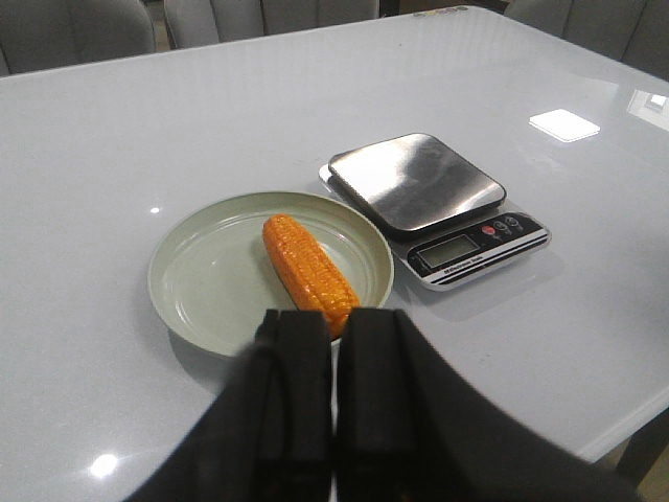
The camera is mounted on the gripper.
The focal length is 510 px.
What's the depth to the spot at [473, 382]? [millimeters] The spot at [473, 382] sits about 373 millimeters away.
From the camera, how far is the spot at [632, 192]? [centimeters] 57 centimeters, roughly.
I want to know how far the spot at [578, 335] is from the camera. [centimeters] Around 41 centimeters.
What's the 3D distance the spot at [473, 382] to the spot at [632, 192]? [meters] Straight line: 0.34 meters.
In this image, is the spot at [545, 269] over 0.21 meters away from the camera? Yes.
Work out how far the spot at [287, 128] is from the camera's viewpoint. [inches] About 26 inches from the camera.
